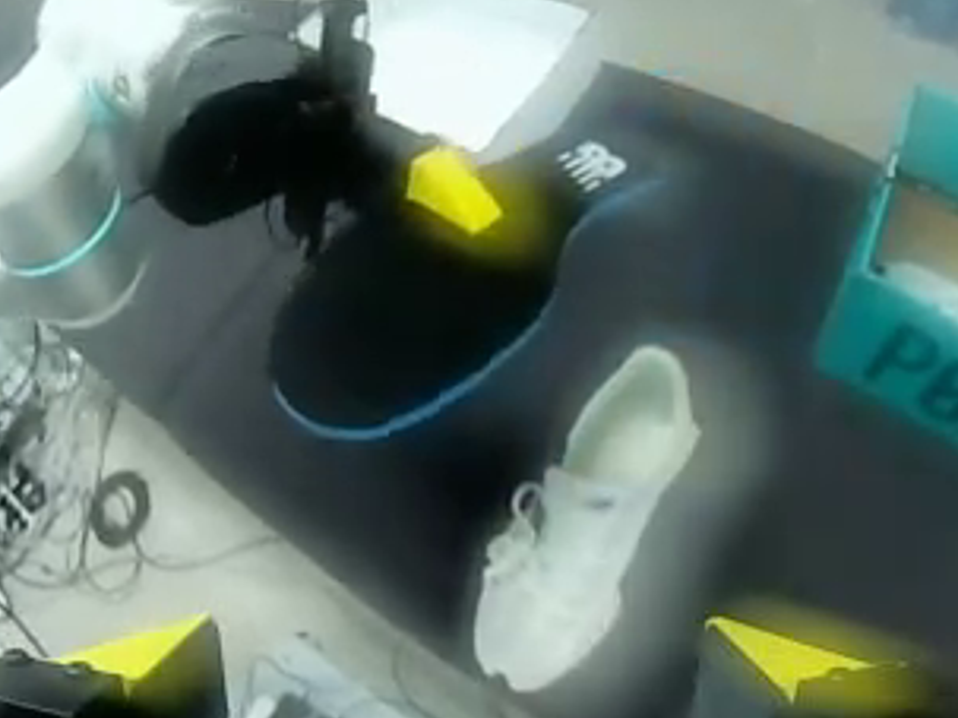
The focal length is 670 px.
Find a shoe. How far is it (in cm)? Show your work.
Position in the image: (558, 567)
Opposite edges: (509, 682), (657, 350)
Apparent size = √((657 − 509)² + (682 − 350)²) = 363 px
True size ≈ 27.8 cm
Distance = focal length × true size ÷ apparent size = 670 × 27.8 ÷ 363 = 51.3 cm
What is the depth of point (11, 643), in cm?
142.0
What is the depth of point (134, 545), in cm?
148.9
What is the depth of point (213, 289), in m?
0.762
